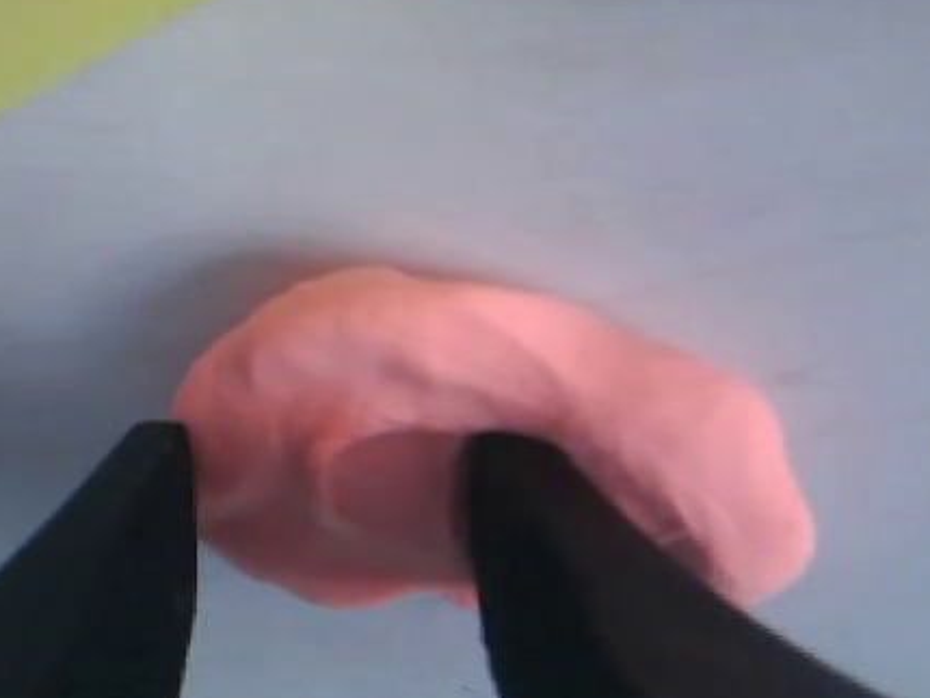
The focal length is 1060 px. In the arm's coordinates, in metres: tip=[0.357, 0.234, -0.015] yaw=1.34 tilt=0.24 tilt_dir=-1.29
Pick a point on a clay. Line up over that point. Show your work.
Clay: at (329, 409)
Going straight down, the gripper lands at: (343, 503)
Error right in the image: about -0.002 m
Error up in the image: about 0.013 m
Image right, in the arm's axes = (cos(yaw), sin(yaw)) = (cos(1.34), sin(1.34)) = (0.229, 0.973)
Image up, in the arm's axes = (-sin(yaw), cos(yaw)) = (-0.973, 0.229)
Move = error right * image right + error up * image up = -0.002 * (0.229, 0.973) + 0.013 * (-0.973, 0.229) = (-0.013, 0.001) m
New position = tip + move = (0.357, 0.234) + (-0.013, 0.001) = (0.344, 0.235) m
Length of the move = sqrt((-0.013)^2 + 0.001^2) = 0.013 m
Lined up already (within 0.02 m)? 0.013 < 0.02, so yes
